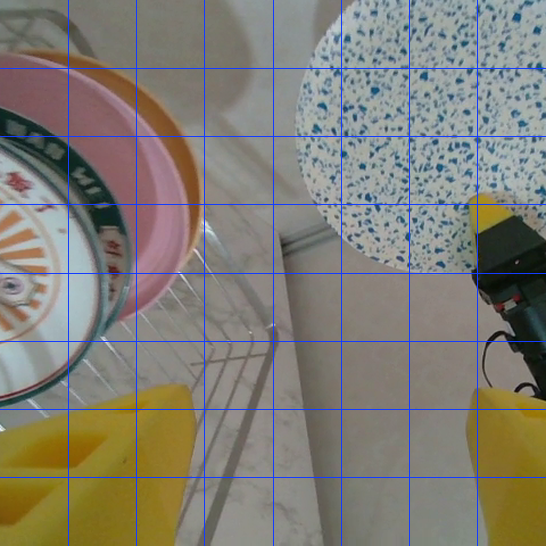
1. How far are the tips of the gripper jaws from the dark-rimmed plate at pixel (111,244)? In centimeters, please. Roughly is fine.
roughly 24 centimetres
